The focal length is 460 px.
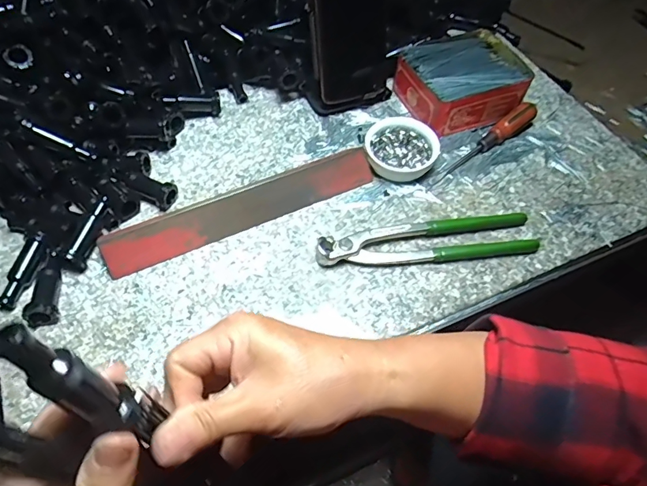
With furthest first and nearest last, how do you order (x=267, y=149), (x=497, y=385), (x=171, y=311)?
(x=267, y=149) → (x=171, y=311) → (x=497, y=385)

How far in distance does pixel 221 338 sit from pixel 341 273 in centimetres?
18.8

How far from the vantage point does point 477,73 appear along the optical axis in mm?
520

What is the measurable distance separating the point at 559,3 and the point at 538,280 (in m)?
0.56

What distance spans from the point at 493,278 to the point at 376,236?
11.0 centimetres

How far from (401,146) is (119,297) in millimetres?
311

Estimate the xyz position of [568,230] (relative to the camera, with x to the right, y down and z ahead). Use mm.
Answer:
(233, -11, 450)

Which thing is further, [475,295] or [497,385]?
[475,295]

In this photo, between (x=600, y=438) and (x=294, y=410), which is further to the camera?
(x=600, y=438)

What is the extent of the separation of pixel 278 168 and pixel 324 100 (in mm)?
96

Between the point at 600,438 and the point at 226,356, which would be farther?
the point at 600,438

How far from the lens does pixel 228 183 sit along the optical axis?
1.529ft

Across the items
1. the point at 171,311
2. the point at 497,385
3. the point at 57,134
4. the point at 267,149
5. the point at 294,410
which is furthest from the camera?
the point at 267,149

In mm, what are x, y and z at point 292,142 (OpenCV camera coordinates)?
(-34, -109, 504)

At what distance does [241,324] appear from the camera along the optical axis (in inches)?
9.38

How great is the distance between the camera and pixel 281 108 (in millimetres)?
535

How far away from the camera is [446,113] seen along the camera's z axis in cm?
49.1

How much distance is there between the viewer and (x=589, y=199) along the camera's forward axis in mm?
474

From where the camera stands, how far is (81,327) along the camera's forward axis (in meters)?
0.37

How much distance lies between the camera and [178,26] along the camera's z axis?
503 mm

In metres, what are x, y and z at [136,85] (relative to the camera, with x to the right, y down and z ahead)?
(-0.191, -0.161, 0.474)

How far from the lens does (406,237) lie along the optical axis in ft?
1.44

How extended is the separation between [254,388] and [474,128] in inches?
16.09
